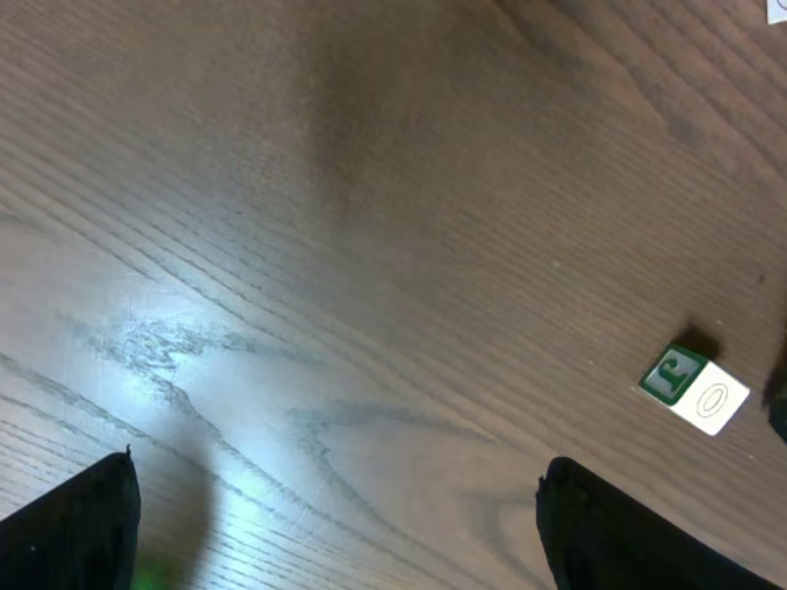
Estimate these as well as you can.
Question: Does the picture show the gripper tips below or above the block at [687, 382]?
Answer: below

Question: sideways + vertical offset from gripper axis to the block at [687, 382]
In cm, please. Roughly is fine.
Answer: right 18 / down 8

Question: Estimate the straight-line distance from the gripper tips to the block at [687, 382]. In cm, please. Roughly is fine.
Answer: 24

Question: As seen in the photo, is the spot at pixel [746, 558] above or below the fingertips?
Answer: below

